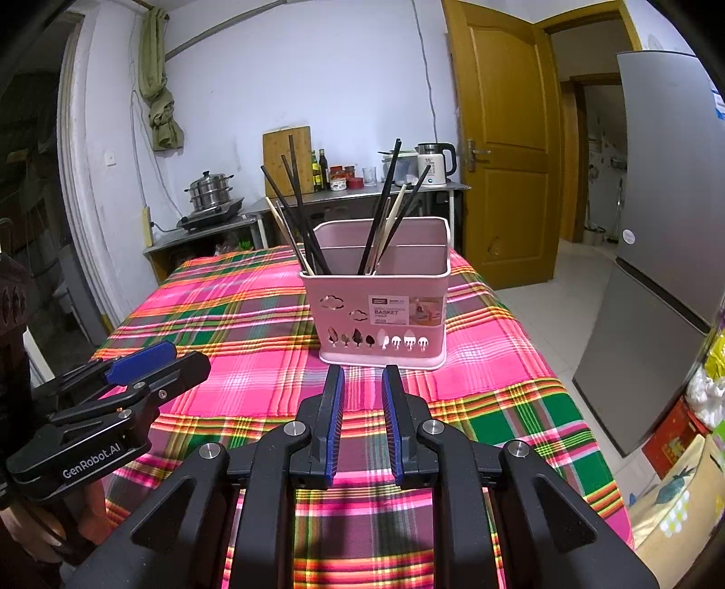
Looking through the camera, the pink plastic utensil basket at pixel (385,312) is about 0.27 m away.
From the camera, point (588,241) is more distant than point (355,260) by 2.14 m.
Point (383,73) sits 1.31 m from the camera.
Point (258,81) has a depth from the camera of 1.25 m.
The camera depth at point (507,350) is 0.28 m.
Along the camera's viewing axis, point (243,102) is 1.31 m out.
